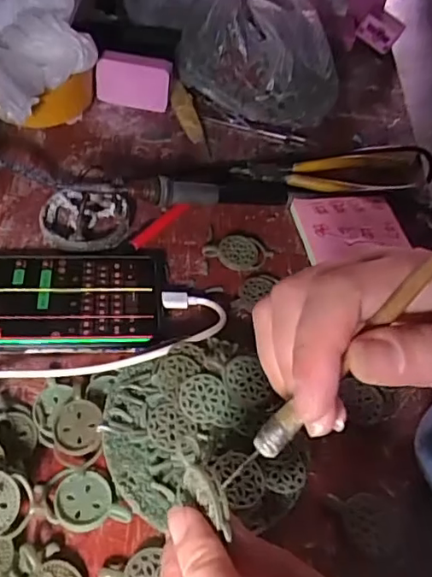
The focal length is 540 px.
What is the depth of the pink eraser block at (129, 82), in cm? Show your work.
Opposite edges: (95, 75), (169, 87)
Real span ≈ 7.2 cm
Apparent span = √((169 − 95)² + (87 − 75)²) = 75 px
Distance from the camera = focal length × real span / apparent span = 540 × 7.2 / 75 = 51.8 cm
